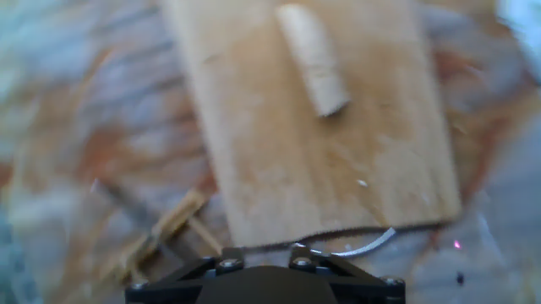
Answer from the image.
the board at (339, 169) z-depth (centimeters)	38.2
the radish at (313, 58) camera range (centimeters)	34.4
distance the spot at pixel (249, 107) to the radish at (313, 58) (centimeters)	8.3
